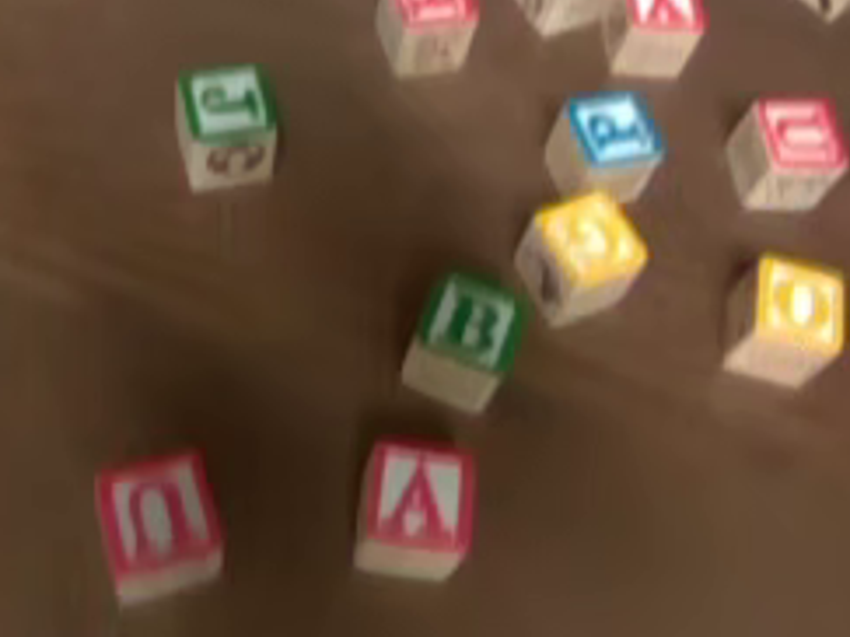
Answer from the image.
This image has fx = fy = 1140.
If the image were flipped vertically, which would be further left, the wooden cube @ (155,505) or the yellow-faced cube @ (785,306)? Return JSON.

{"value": "the wooden cube"}

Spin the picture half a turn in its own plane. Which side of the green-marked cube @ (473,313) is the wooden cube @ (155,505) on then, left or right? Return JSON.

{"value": "right"}

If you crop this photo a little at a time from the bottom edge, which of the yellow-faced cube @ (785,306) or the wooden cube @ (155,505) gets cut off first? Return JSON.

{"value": "the wooden cube"}

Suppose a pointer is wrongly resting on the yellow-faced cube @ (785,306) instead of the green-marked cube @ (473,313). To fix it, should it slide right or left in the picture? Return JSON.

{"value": "left"}

